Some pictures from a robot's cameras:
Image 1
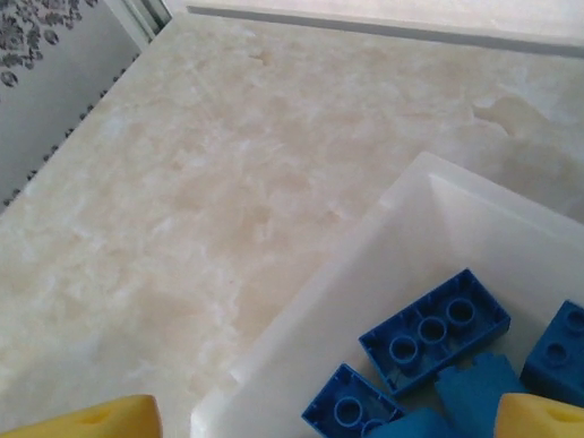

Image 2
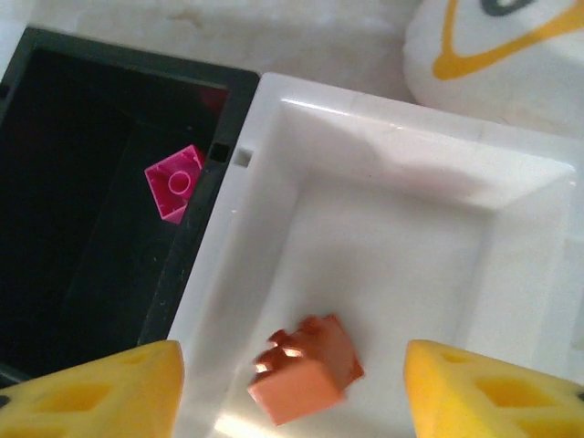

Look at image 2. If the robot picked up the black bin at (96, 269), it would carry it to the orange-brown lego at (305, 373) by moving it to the right in the frame.
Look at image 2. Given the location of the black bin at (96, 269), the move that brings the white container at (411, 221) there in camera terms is 0.185 m to the left, 0.030 m down and 0.030 m forward.
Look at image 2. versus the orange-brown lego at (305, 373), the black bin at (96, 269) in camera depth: farther
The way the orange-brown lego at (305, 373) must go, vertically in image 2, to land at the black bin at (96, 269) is up.
